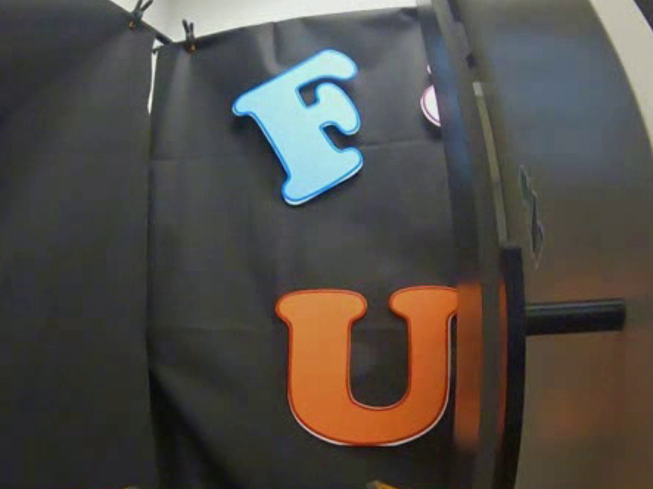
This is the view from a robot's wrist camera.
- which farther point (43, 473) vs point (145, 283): Point (145, 283).
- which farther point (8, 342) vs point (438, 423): Point (438, 423).
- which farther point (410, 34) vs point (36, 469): Point (410, 34).
